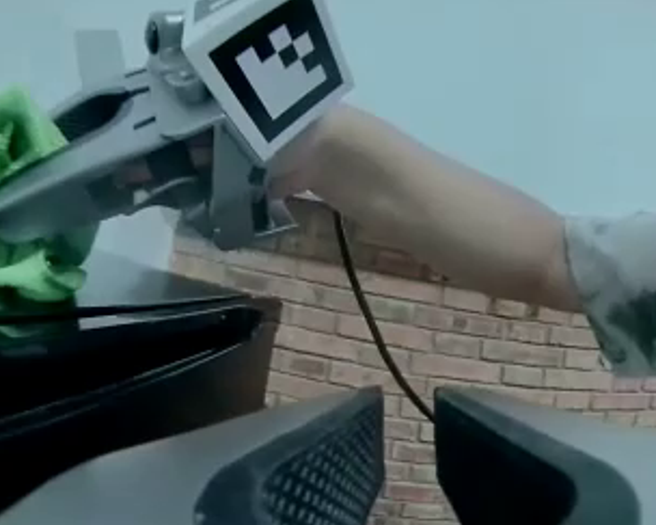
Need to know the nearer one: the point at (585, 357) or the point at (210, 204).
The point at (210, 204)

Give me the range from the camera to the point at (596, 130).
58 centimetres

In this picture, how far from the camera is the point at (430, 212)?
21 centimetres

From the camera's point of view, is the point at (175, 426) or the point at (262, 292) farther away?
The point at (262, 292)

